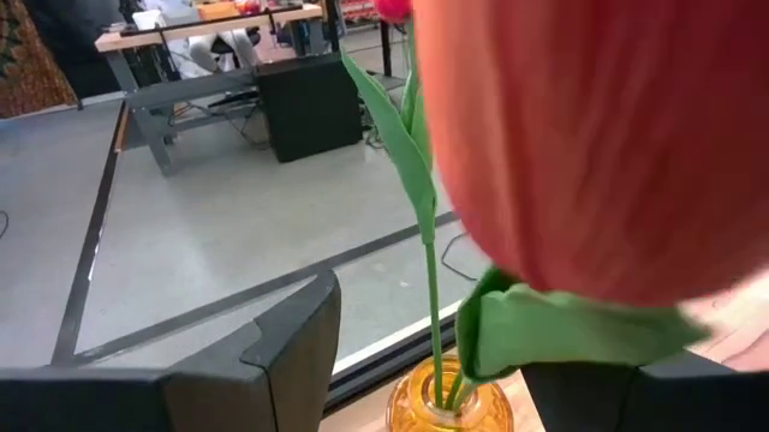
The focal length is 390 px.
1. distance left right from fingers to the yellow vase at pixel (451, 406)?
Right: 2.4 centimetres.
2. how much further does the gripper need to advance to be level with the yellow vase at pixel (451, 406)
Around 6.8 centimetres.
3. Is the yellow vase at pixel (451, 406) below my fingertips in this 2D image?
Yes.
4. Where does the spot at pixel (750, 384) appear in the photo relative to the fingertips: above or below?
Below.
